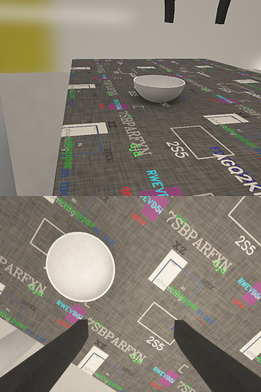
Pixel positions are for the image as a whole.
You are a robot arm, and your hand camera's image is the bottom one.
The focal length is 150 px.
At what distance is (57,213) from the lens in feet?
0.98

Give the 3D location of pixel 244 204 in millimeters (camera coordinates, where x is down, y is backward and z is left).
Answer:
(-168, -292, -215)

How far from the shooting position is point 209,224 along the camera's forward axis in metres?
0.30

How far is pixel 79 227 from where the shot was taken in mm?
304

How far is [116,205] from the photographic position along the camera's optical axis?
0.29 metres

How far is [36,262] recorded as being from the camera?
1.054ft

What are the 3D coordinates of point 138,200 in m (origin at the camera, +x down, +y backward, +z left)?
(-0.177, -0.291, -0.014)

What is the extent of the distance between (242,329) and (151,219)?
317mm

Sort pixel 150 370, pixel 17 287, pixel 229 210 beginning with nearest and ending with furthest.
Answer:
pixel 229 210 < pixel 17 287 < pixel 150 370

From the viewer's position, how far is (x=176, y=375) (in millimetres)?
386

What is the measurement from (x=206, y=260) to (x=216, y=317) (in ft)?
0.43

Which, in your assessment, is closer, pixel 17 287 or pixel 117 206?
pixel 117 206

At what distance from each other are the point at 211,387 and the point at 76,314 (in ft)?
1.00

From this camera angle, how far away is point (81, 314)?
349mm

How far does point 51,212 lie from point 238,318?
1.479 ft

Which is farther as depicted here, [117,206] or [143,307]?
[143,307]

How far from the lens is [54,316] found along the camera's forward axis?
0.35m
